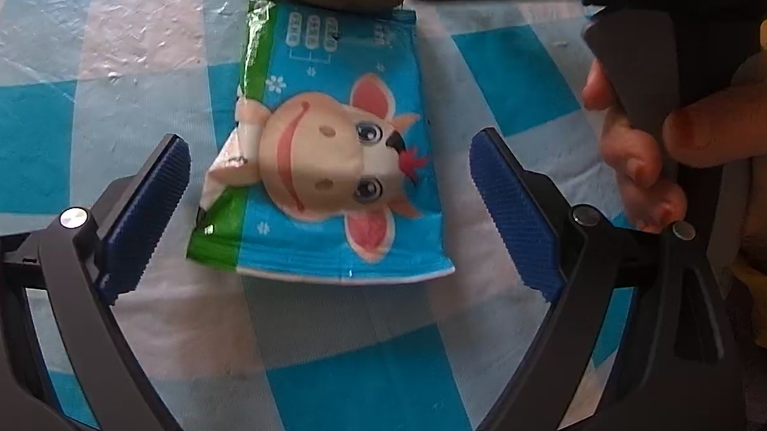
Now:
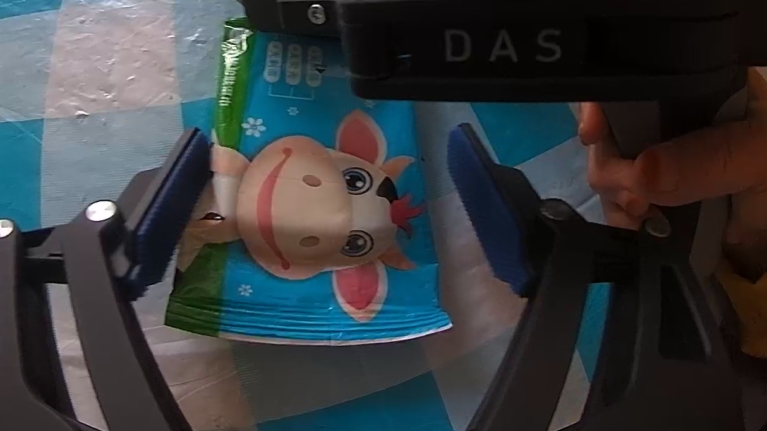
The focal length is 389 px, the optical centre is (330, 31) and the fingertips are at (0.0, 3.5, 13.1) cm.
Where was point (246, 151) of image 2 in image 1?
[268, 104]
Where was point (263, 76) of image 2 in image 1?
[284, 41]
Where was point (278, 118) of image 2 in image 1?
[297, 77]
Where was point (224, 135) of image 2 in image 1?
[249, 89]
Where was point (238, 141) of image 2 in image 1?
[262, 95]
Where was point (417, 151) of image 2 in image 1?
[423, 112]
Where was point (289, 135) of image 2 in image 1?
[307, 92]
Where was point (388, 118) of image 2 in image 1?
[398, 82]
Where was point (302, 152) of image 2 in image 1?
[319, 106]
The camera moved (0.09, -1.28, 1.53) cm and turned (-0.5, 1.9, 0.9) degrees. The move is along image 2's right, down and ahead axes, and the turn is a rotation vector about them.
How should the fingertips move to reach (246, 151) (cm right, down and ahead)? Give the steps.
In image 1: (268, 104)
Lens distortion: too large to triangulate
Estimated depth ≈ 11.1 cm
Right of the camera ≈ -2.5 cm
Down from the camera ≈ 3.6 cm
Offset = (right, down, depth) - fingertips = (-2.5, 3.6, 11.1) - (0.0, 3.5, 13.1) = (-2.5, 0.1, -2.0) cm
Is that point where the fingertips would close? maybe
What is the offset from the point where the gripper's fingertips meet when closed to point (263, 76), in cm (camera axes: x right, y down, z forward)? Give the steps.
In image 1: (284, 41)
Lens distortion: small
With the camera's turn undone = (284, 41) rotated by (0.5, -1.9, -0.9) degrees = (271, 38)
Parallax in y = 38 - 76 = -38 px
Pixels from centre = 38 - 31 = 7 px
Depth = (focal length * move down - pixels from centre * move ahead) / parallax = (389 * (-1.28) - 7 * 1.53) / (-38) = (-497.92 - 10.71) / (-38) = -508.63 / (-38) = 13.4 cm
Right of the camera = (x - centre x) * depth / focal length = (263 - 330) * 13.4 / 389 = -2.3 cm
Down from the camera = (y - centre y) * depth / focal length = (76 - 31) * 13.4 / 389 = 1.6 cm
Offset = (right, down, depth) - fingertips = (-2.3, 1.6, 13.4) - (0.0, 3.5, 13.1) = (-2.3, -1.9, 0.3) cm
Is that point where the fingertips would close? maybe
